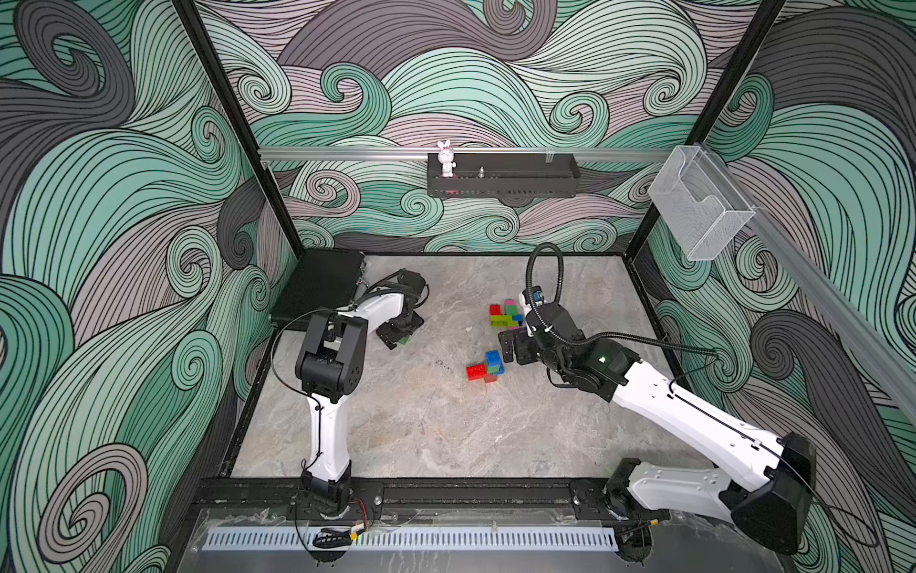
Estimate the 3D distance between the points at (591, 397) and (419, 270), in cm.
64.8
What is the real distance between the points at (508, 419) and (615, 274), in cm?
64.4
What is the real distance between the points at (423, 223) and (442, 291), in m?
0.247
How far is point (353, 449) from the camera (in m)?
0.822
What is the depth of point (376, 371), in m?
0.951
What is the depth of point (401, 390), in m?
0.917
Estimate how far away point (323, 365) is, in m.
0.551
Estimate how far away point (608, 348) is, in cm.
52.8
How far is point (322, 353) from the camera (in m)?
0.567
